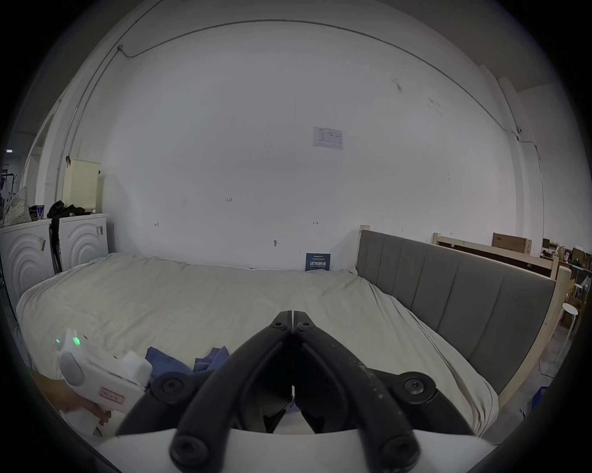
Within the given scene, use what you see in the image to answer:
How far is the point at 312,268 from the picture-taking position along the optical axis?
1.242 m

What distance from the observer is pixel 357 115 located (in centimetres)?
112.3

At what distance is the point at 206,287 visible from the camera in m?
0.756

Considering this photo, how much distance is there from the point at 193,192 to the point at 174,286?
721 millimetres

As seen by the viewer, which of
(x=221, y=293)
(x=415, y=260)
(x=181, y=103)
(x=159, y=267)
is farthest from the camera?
(x=181, y=103)

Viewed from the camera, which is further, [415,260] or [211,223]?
[211,223]

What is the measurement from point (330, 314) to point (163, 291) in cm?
74.3

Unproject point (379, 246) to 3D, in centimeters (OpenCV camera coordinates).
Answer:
(44.9, 4.9, 88.0)

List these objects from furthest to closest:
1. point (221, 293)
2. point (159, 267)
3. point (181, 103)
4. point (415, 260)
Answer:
1. point (181, 103)
2. point (159, 267)
3. point (221, 293)
4. point (415, 260)

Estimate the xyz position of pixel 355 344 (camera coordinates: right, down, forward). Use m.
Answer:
(0.177, 0.320, 0.439)

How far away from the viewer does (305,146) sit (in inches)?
44.69

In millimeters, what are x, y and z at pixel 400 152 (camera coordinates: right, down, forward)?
(874, -707, 1185)

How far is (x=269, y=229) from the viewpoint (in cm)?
118.9

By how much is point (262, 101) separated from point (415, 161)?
1358 mm

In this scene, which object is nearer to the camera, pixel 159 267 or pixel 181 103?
pixel 159 267

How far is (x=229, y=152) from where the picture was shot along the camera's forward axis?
1.098m

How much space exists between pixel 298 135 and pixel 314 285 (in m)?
1.015

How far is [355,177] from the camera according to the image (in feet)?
3.898

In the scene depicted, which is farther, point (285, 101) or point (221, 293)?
point (285, 101)

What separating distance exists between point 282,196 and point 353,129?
2.540ft

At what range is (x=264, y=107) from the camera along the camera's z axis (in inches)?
42.01

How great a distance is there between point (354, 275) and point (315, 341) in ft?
3.496

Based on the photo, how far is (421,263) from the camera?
1.758ft
